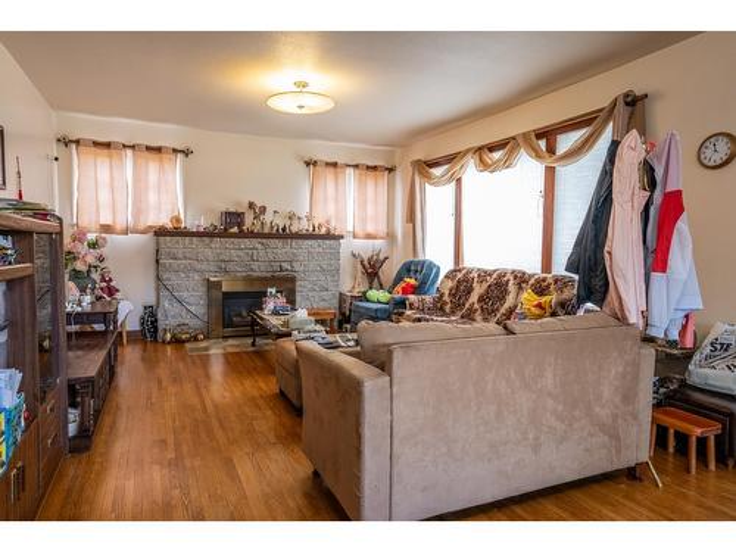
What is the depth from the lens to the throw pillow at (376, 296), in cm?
575.4
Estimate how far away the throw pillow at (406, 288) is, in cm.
572.7
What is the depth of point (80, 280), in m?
4.266
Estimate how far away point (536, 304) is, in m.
3.865
